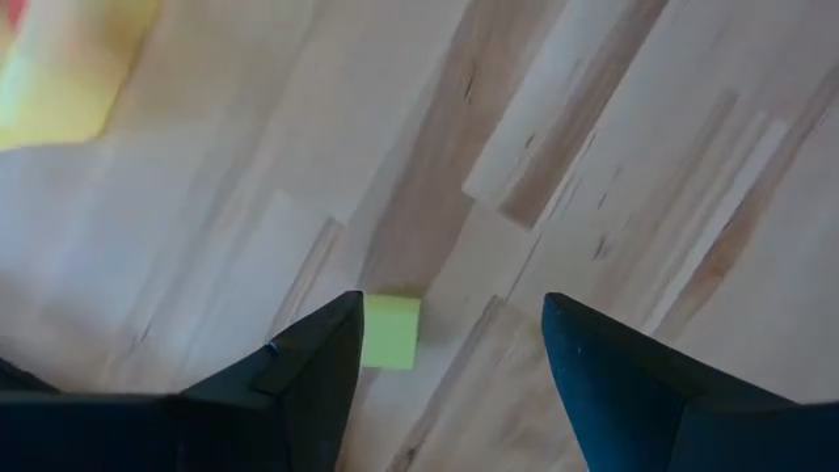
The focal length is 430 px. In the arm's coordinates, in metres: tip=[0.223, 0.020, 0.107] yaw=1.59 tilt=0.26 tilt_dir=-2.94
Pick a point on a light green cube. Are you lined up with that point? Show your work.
Light green cube: pixel (391, 312)
Spot straight below the gripper: (453, 254)
Offset right in the image ~ -0.034 m
Offset up in the image ~ -0.029 m
Image right, in the arm's axes = (cos(yaw), sin(yaw)) = (cos(1.59), sin(1.59)) = (-0.019, 1.000)
Image up, in the arm's axes = (-sin(yaw), cos(yaw)) = (-1.000, -0.019)
Move = offset right * image right + offset up * image up = -0.034 * (-0.019, 1.000) + (-0.029) * (-1.000, -0.019) = (0.030, -0.033) m
New position = tip + move = (0.223, 0.020) + (0.030, -0.033) = (0.253, -0.013) m
Distance to move = sqrt(0.030**2 + (-0.033)**2) = 0.045 m
Lined up (within 0.02 m)? 0.045 >= 0.02, so no
